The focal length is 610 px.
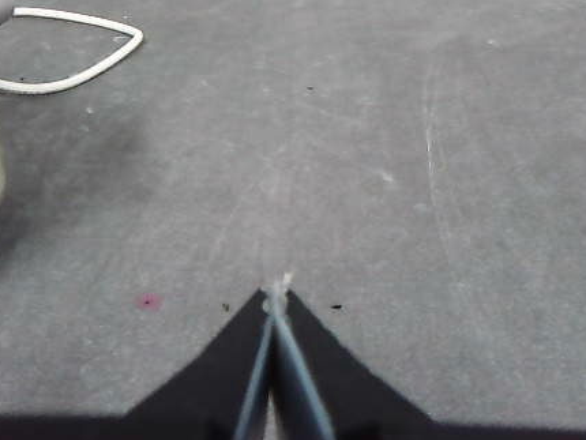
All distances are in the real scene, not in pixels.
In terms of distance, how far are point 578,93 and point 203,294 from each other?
0.372 metres

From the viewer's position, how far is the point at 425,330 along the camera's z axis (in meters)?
0.286

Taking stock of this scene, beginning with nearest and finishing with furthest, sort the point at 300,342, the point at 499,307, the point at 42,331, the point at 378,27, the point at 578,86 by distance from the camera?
1. the point at 300,342
2. the point at 42,331
3. the point at 499,307
4. the point at 578,86
5. the point at 378,27

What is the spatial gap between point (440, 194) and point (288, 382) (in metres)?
0.288

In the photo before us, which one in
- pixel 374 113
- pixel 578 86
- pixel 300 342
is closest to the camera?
pixel 300 342

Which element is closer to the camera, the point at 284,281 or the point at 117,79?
the point at 284,281

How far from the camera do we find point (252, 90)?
0.475m

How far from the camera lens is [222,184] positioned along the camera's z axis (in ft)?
1.214

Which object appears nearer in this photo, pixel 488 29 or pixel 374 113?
pixel 374 113

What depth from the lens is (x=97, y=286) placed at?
0.970 feet

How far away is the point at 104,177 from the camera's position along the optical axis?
14.48 inches

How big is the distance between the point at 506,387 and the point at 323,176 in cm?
16.9

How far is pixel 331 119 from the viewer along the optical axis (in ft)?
1.459

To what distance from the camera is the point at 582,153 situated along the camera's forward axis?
0.425 meters

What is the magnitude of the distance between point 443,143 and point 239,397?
14.40 inches

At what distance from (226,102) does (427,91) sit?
0.531 feet

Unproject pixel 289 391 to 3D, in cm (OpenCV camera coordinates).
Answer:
(-0.1, 2.9, 10.6)

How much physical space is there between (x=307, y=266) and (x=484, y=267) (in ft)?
0.303

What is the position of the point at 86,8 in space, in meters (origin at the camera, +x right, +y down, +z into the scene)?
(-0.206, -0.211, 0.600)

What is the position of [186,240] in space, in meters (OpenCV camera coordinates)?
(-0.057, 0.011, 0.327)

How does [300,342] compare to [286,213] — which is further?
[286,213]

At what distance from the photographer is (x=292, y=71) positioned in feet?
1.667

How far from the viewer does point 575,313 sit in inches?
11.83
